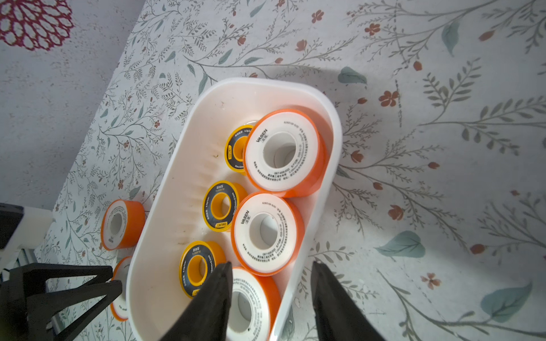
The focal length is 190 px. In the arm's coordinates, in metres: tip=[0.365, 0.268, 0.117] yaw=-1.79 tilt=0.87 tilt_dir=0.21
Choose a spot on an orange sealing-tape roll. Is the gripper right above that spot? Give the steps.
Orange sealing-tape roll: at (124, 219)
Spot straight below the gripper: (295, 264)
Gap right in the picture: about -0.288 m
Gap up in the picture: about 0.034 m
Picture right, in the arm's axes = (cos(yaw), sin(yaw)) = (cos(-1.79), sin(-1.79)) = (-0.217, -0.976)
Picture up, in the arm's axes = (-sin(yaw), cos(yaw)) = (0.976, -0.217)
Move = gap right * picture right + gap up * picture up = -0.288 * (-0.217, -0.976) + 0.034 * (0.976, -0.217) = (0.096, 0.274) m
Goal = tip + move = (0.365, 0.268) + (0.096, 0.274) = (0.461, 0.542) m
Length of the move = sqrt(0.096^2 + 0.274^2) = 0.290 m
Lined up (within 0.02 m)? 0.290 >= 0.02, so no
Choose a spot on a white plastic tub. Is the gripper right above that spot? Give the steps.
White plastic tub: at (237, 101)
Spot straight below the gripper: (295, 264)
Gap right in the picture: about -0.069 m
Gap up in the picture: about 0.150 m
Picture right, in the arm's axes = (cos(yaw), sin(yaw)) = (cos(-1.79), sin(-1.79)) = (-0.217, -0.976)
Picture up, in the arm's axes = (-sin(yaw), cos(yaw)) = (0.976, -0.217)
Move = gap right * picture right + gap up * picture up = -0.069 * (-0.217, -0.976) + 0.150 * (0.976, -0.217) = (0.161, 0.035) m
Goal = tip + move = (0.365, 0.268) + (0.161, 0.035) = (0.526, 0.303) m
Length of the move = sqrt(0.161^2 + 0.035^2) = 0.165 m
Lined up (within 0.02 m)? 0.165 >= 0.02, so no
